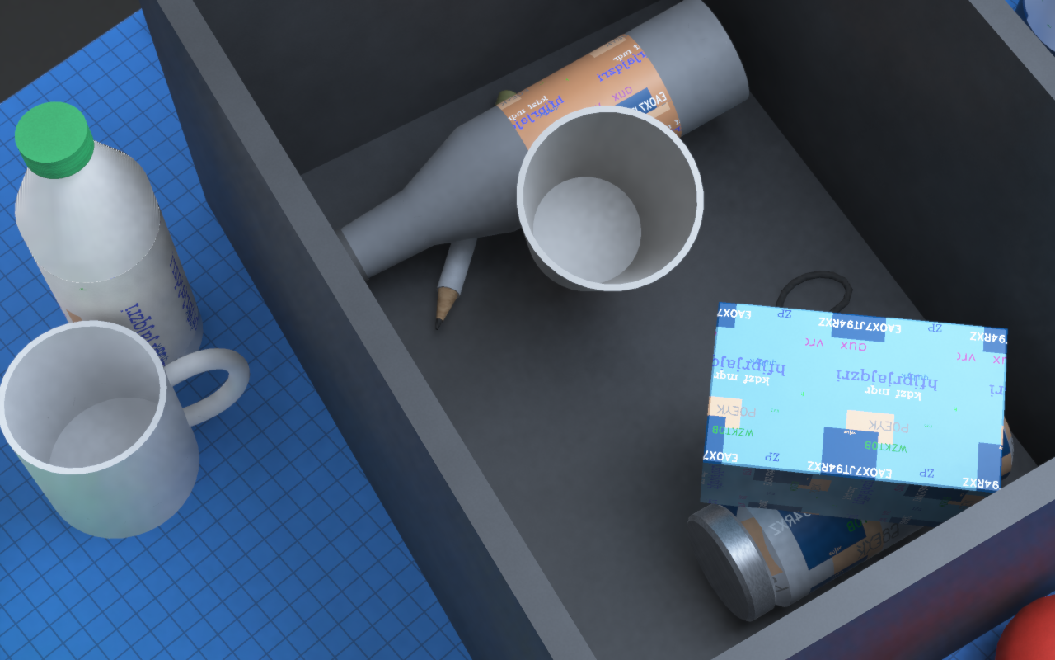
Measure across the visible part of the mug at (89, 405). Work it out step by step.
Actual size ≈ 10.4 cm
Edges: (10, 363), (198, 462)
Size in the image = √((198 − 10)² + (462 − 363)²) = 212 px
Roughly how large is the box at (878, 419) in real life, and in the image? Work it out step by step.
Actual size ≈ 12.0 cm
Edges: (709, 403), (1003, 431)
Size in the image = √((1003 − 709)² + (431 − 403)²) = 295 px
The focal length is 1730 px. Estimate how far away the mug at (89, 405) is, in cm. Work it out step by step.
Distance = focal length × actual size / size in the image = 1730 × 10.4 / 212 = 84.9 cm
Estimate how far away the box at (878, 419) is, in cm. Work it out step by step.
Distance = focal length × actual size / size in the image = 1730 × 12.0 / 295 = 70.4 cm
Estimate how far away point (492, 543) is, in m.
0.608
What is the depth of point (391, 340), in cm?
64.3
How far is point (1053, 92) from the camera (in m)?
0.691
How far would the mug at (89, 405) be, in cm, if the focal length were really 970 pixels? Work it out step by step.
Distance = focal length × actual size / size in the image = 970 × 10.4 / 212 = 47.6 cm
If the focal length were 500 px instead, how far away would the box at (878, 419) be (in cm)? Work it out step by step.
Distance = focal length × actual size / size in the image = 500 × 12.0 / 295 = 20.3 cm
